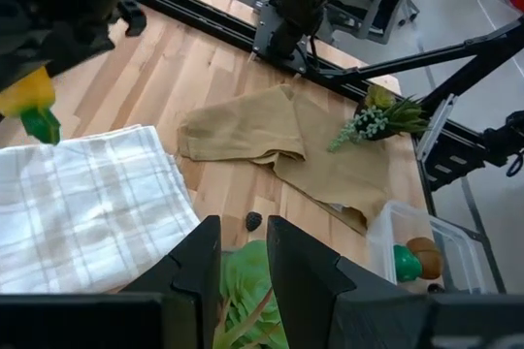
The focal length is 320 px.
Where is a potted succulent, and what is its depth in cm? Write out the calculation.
Position in the image: (387, 116)
Edge pixels: (367, 90), (378, 140)
Size in pixels = sqrt((378 - 367)^2 + (140 - 90)^2) = 51 px
True size: about 10.3 cm
Depth = focal length * true size / size in pixels = 320 * 10.3 / 51 = 64.6 cm
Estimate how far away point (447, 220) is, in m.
2.045
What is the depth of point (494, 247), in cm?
206.1
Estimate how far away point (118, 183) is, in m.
0.392
